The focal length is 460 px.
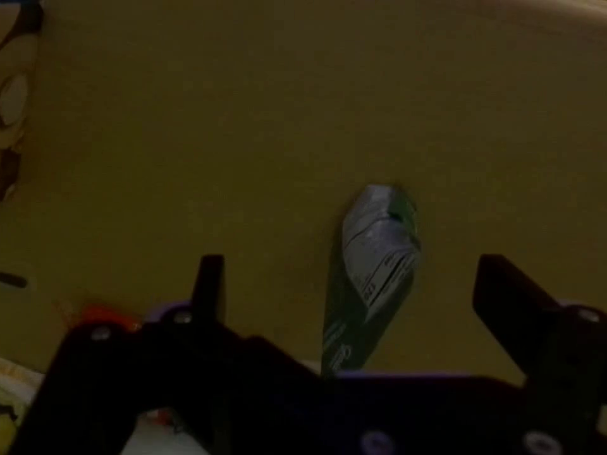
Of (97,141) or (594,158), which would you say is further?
(97,141)

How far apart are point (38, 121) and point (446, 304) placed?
43.9 centimetres

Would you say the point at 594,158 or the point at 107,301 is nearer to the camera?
the point at 594,158

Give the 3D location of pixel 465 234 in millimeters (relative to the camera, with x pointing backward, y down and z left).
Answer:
(-430, 7, -144)

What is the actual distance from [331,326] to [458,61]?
0.223m

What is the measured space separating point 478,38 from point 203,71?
0.721 feet

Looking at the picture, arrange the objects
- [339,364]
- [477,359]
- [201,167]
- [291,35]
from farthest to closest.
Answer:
[477,359]
[201,167]
[291,35]
[339,364]

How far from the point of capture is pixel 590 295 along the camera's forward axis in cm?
44.0

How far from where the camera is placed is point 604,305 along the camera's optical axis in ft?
1.451

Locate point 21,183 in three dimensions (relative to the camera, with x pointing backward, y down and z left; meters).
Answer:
(-0.473, -0.047, 0.301)

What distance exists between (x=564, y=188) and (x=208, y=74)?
31.1 centimetres

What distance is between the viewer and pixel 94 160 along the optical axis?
0.451m

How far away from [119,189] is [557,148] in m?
0.397

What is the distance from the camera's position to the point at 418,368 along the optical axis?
1.669ft

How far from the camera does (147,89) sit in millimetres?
410

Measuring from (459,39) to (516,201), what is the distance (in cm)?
14.5

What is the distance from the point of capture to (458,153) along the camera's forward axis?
39.8 centimetres

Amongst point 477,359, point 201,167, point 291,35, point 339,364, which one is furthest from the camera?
point 477,359

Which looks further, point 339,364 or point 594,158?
point 594,158

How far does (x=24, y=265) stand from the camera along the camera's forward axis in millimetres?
528

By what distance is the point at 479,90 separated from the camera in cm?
37.3

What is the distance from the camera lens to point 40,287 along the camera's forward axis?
0.542 m

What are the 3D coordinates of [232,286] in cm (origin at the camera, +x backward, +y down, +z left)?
(-49.8, 6.4, 7.8)
